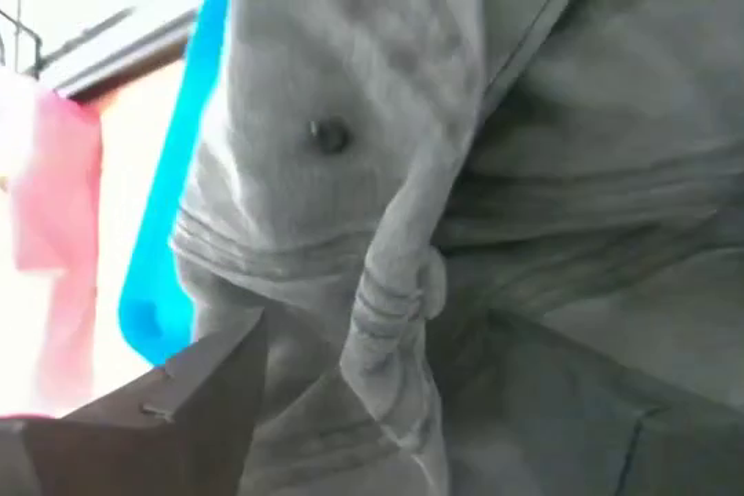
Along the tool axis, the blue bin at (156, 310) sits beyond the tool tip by 10.3 cm.
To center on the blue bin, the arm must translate left.
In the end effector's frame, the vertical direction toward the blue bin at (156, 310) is down.
